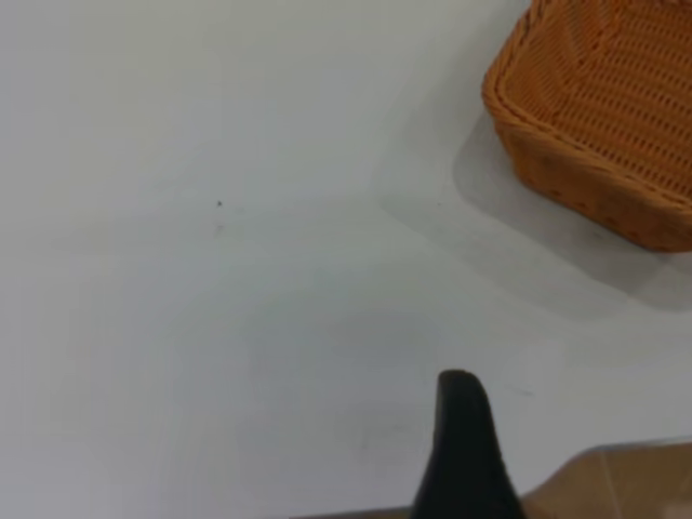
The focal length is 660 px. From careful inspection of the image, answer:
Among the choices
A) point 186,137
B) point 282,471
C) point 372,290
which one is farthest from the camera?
point 186,137

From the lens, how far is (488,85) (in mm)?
433

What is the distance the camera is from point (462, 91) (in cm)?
54.8

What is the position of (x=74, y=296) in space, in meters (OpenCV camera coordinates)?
(-0.199, 0.021, 0.477)

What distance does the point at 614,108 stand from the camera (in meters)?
0.521

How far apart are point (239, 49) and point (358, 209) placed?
0.193m

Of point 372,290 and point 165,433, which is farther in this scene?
point 372,290

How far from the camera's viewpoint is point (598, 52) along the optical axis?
539 millimetres

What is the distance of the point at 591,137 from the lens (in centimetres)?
51.1

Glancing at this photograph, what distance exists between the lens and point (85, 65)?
57.4 cm

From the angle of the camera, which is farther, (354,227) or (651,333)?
(354,227)

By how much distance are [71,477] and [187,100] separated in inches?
12.01

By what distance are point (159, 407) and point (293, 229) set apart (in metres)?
0.157

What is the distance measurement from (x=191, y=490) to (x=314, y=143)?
0.898ft

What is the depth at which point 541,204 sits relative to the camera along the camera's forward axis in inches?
19.57

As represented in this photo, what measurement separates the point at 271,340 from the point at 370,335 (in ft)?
0.223

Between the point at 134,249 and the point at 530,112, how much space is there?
31.4 centimetres

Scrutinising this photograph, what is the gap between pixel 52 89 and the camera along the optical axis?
22.19 inches

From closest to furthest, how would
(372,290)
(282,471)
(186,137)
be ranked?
(282,471), (372,290), (186,137)

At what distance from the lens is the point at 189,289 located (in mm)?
476

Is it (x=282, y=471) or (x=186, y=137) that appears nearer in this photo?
(x=282, y=471)

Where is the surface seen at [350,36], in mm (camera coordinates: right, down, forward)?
(-2, -202, 579)

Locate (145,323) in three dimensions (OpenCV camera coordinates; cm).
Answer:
(-14.5, 4.0, 46.5)
